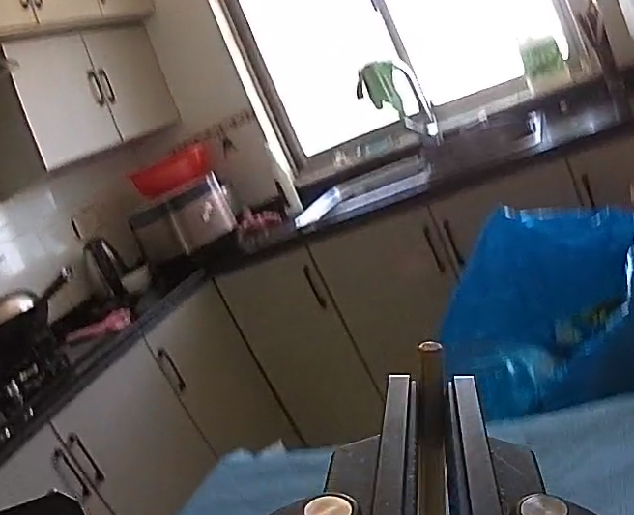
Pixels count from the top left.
Find the distance between the surface at 140,86 and the camera.
A. 1.0 ft B. 3.7 ft C. 2.0 ft D. 7.0 ft

D.

Say the depth of the surface at 313,239.
A. 5.4 ft B. 9.0 ft C. 2.0 ft D. 3.3 ft

A.

Looking at this photo, what's the depth of the surface at 289,59?
A. 14.1 ft B. 7.2 ft

B.

Depth of the surface at 438,64 from the viewer?
A. 23.3 ft B. 44.2 ft C. 6.5 ft D. 12.3 ft

C.

Compare the depth of the surface at 386,505 and the surface at 262,487. Which is farther?
A. the surface at 262,487 B. the surface at 386,505

A.

Find the distance between the surface at 611,264 and the camera.
A. 24.1 ft B. 5.2 ft C. 11.2 ft D. 2.4 ft

D.

